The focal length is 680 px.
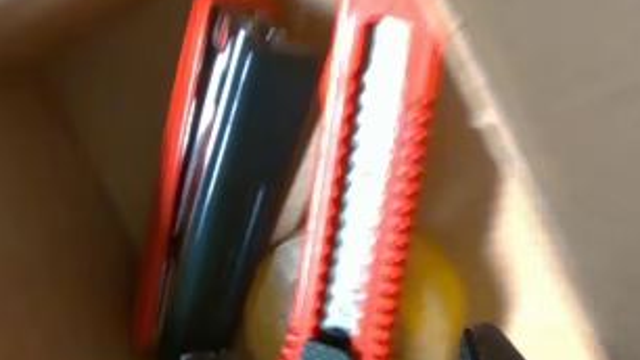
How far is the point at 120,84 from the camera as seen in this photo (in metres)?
0.20

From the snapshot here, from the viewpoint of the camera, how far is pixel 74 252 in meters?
0.20

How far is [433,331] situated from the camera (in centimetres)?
17.5

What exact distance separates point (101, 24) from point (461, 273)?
125mm

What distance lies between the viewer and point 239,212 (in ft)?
0.58

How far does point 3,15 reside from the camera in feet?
0.51

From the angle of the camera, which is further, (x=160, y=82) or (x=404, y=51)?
(x=160, y=82)

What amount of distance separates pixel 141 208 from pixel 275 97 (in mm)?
70

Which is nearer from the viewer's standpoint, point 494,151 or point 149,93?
point 494,151

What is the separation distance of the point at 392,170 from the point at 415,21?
3.2 centimetres

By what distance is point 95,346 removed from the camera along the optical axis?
19.4 cm

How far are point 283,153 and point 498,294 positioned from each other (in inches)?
2.66

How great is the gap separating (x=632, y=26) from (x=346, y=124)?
7.7cm

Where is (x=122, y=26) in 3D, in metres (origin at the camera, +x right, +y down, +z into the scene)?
(-0.058, -0.045, 0.198)

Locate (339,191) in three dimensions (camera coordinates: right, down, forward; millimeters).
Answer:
(5, 2, 156)

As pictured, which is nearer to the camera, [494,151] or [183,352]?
[494,151]

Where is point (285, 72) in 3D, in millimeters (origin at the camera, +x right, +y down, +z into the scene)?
(-8, -27, 166)

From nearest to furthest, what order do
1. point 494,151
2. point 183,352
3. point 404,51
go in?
point 404,51
point 494,151
point 183,352

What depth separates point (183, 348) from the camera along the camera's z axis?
7.68 inches

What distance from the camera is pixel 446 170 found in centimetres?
17.6

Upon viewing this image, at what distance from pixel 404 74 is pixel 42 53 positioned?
114 millimetres

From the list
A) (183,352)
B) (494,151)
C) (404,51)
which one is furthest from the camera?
(183,352)

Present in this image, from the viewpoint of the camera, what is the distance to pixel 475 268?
18.1cm
